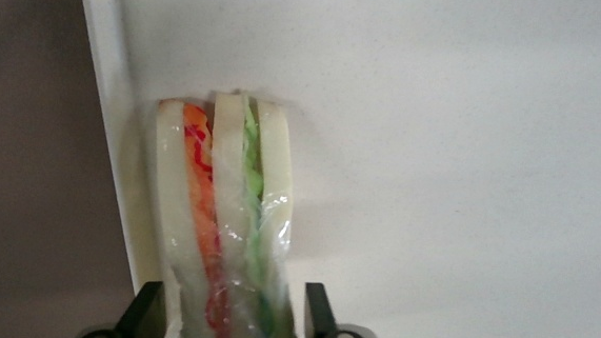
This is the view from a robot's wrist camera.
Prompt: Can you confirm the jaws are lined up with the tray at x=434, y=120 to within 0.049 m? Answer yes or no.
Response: no

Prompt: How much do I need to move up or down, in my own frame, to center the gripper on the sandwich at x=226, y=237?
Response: 0.032 m up

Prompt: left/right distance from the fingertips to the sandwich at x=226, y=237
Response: 0.002 m to the left

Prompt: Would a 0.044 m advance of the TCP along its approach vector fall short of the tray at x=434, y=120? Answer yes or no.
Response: no

